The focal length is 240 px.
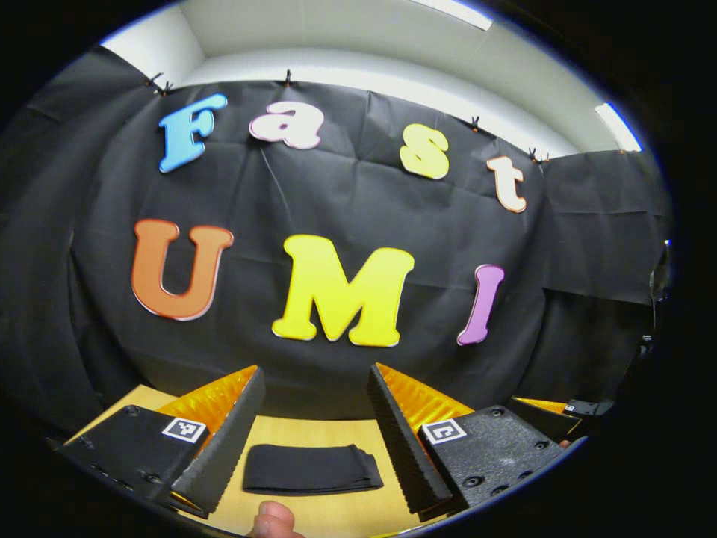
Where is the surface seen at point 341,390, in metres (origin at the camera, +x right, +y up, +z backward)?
(-0.034, -0.358, -0.548)

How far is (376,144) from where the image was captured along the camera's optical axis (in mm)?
579

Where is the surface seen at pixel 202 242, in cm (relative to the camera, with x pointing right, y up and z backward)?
(-36.4, 7.3, -47.1)

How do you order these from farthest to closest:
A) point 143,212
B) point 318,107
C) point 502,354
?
point 502,354
point 318,107
point 143,212

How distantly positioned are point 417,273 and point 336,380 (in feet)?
1.234

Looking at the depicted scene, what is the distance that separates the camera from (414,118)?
61.5 centimetres

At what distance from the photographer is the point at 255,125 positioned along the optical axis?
1.610 ft

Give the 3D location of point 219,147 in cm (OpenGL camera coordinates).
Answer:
(-35.1, 37.0, -47.3)

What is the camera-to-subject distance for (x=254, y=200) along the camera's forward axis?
0.501 m

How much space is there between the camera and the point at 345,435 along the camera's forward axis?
554 millimetres

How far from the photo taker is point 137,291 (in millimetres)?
418

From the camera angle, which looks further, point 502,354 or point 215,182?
point 502,354

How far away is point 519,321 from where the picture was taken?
2.294ft

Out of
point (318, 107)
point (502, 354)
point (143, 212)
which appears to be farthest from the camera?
point (502, 354)

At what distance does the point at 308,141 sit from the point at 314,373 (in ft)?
2.199

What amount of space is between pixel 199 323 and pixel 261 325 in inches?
6.34

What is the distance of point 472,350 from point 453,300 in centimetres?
21.3

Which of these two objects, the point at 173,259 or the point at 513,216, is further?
the point at 513,216

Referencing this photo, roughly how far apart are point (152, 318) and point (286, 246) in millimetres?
419

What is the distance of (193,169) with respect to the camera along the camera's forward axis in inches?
17.99

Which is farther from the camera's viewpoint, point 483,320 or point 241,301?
point 483,320

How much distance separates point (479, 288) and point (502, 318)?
170 mm

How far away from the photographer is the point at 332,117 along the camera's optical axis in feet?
1.786
